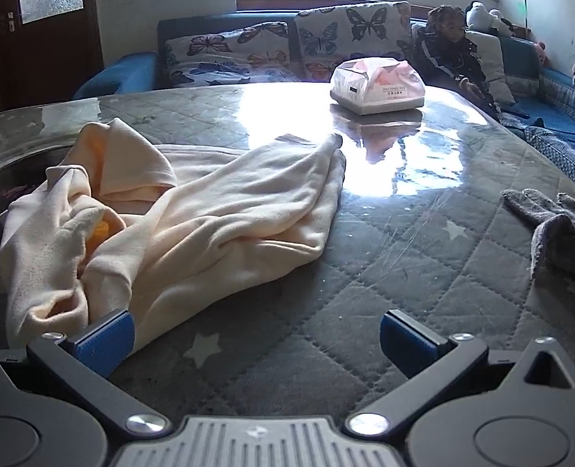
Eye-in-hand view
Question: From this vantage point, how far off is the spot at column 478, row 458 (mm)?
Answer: Roughly 44 millimetres from the viewpoint.

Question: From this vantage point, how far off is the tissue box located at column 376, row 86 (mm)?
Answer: Roughly 469 millimetres from the viewpoint.

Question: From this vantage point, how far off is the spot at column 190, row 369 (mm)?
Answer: Roughly 175 millimetres from the viewpoint.

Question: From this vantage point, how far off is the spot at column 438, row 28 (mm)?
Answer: Roughly 1596 millimetres from the viewpoint.

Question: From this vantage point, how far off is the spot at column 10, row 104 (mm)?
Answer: Roughly 1899 millimetres from the viewpoint.

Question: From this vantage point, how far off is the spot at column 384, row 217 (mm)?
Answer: Roughly 286 millimetres from the viewpoint.

